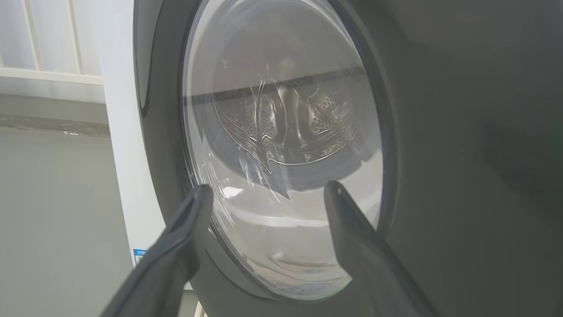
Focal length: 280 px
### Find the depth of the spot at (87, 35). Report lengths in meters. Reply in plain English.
The distance between the lens and the spot at (87, 35) is 1.010 meters.

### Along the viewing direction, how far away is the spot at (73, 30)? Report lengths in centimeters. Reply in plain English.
Seen from the camera, the spot at (73, 30) lies at a depth of 99.8 centimeters.

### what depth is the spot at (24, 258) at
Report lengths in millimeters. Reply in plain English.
Seen from the camera, the spot at (24, 258) lies at a depth of 659 millimeters.

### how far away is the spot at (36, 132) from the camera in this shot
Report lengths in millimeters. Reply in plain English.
Relative to the camera, the spot at (36, 132) sits at a depth of 1182 millimeters.

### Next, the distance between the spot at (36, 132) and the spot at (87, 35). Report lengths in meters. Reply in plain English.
Going straight from the spot at (36, 132) to the spot at (87, 35) covers 0.516 meters.

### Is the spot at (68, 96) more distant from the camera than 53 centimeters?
yes

